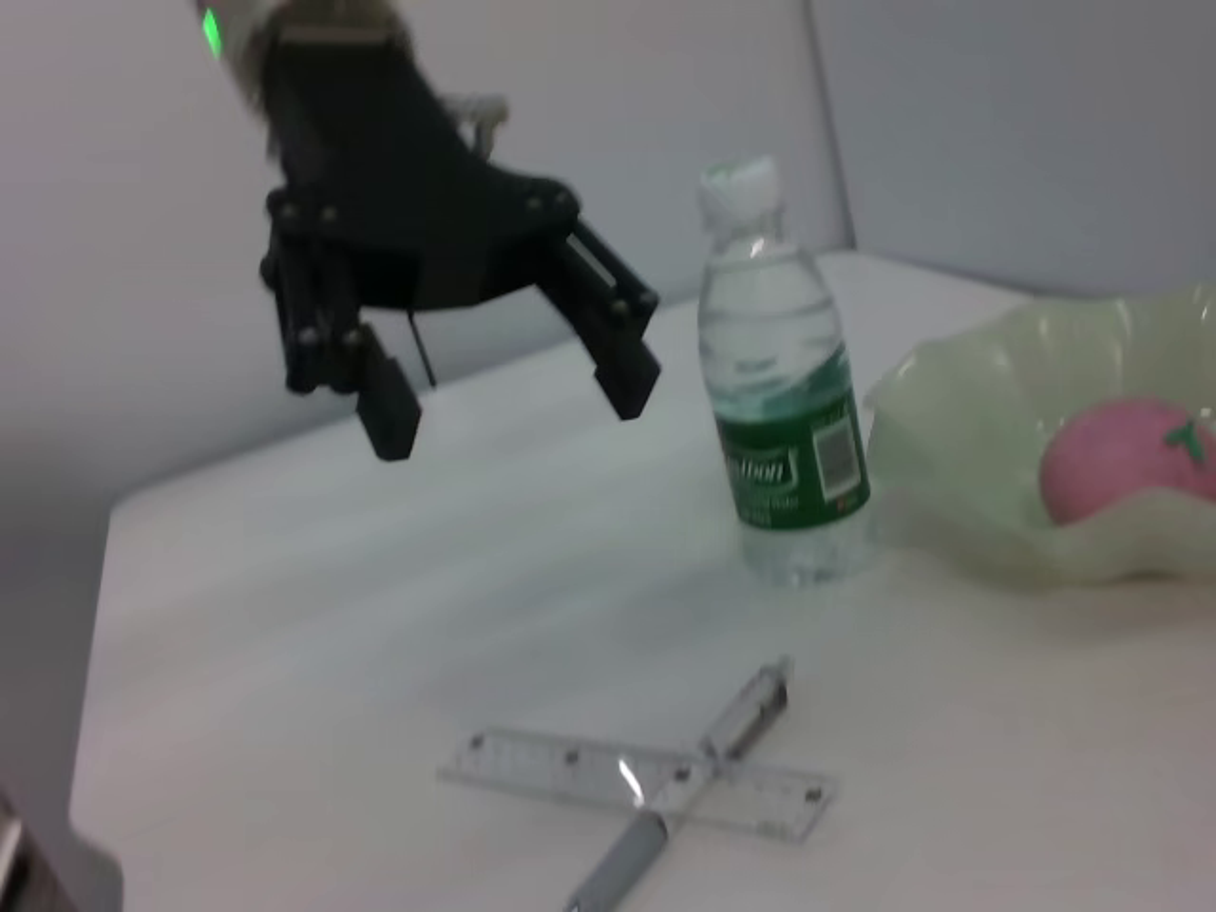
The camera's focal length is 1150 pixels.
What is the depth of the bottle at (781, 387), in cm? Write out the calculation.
Physical size ≈ 17.5 cm
Edges: (728, 168), (827, 578)
Size in the image = √((827 − 728)² + (578 − 168)²) = 422 px
Distance = focal length × physical size ÷ size in the image = 1150 × 17.5 ÷ 422 = 47.7 cm
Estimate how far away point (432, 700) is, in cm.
48.0
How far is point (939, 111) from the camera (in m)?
0.765
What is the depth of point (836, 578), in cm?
48.9
